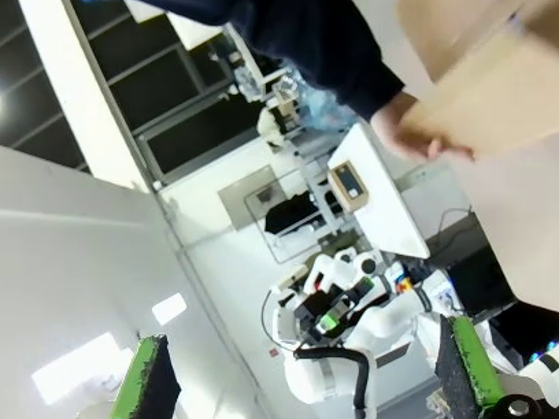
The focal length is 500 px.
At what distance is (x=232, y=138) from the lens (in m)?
5.736

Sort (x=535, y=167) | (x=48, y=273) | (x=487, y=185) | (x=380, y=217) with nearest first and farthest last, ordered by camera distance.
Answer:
1. (x=535, y=167)
2. (x=487, y=185)
3. (x=380, y=217)
4. (x=48, y=273)

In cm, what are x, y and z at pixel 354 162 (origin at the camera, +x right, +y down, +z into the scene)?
(33.2, -21.1, 220.6)

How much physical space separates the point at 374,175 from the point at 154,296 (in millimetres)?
2764

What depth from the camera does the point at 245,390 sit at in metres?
5.037

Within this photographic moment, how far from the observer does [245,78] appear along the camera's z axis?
5026 mm

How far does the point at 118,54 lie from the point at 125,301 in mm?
3435

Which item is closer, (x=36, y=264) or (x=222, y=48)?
(x=36, y=264)

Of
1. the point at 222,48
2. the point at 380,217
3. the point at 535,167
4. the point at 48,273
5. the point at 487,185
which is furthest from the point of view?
the point at 222,48

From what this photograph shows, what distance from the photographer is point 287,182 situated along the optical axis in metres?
5.747

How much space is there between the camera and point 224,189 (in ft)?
18.755

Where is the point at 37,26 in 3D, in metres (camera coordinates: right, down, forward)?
(-2.995, -2.281, 5.439)

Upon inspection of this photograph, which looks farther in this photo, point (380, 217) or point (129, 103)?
point (129, 103)

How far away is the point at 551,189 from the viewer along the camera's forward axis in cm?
69.1

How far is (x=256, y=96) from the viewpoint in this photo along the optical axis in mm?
5032

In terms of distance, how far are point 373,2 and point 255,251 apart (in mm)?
3369

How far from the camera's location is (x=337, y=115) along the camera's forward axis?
4.564 metres

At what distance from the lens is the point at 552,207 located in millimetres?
711

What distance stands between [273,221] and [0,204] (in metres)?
3.455

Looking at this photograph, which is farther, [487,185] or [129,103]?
[129,103]

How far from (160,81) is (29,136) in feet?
5.624

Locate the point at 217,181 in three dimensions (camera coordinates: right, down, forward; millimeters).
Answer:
(-716, -324, 5719)

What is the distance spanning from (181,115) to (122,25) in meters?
1.428
